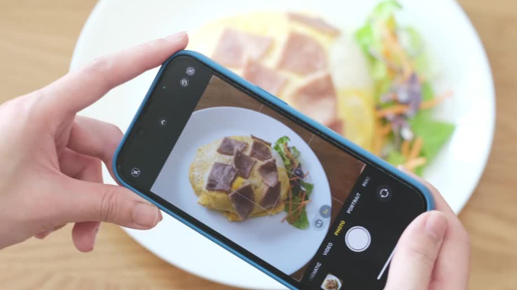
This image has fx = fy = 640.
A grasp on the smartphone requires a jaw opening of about 3 inches.
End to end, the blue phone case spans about 6 inches.
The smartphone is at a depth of 12 inches.
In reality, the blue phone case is 3 inches wide.
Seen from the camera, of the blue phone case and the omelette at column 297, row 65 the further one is the omelette.
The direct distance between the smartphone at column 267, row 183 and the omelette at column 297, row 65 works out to 5 inches.
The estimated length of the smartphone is 5 inches.
